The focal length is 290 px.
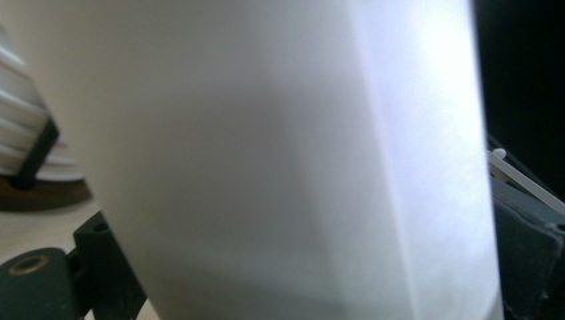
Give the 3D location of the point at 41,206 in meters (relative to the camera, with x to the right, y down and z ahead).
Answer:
(-0.120, 0.023, 0.142)

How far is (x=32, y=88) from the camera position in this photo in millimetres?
112

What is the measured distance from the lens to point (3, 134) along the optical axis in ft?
0.391

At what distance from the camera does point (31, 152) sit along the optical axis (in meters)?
0.126

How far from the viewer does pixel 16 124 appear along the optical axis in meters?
0.118

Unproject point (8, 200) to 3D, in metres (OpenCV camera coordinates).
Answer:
(-0.125, 0.018, 0.131)

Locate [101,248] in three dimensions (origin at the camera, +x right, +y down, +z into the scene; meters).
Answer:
(-0.041, 0.020, 0.065)

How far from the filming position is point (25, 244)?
0.131m

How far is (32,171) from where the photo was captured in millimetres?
131

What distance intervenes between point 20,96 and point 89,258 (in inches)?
3.49

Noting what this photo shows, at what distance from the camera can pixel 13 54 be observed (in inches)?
4.06

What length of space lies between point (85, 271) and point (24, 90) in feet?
0.295

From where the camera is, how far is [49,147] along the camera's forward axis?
0.415ft

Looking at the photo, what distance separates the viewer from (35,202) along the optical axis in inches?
5.45

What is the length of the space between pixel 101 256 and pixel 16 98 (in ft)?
0.299
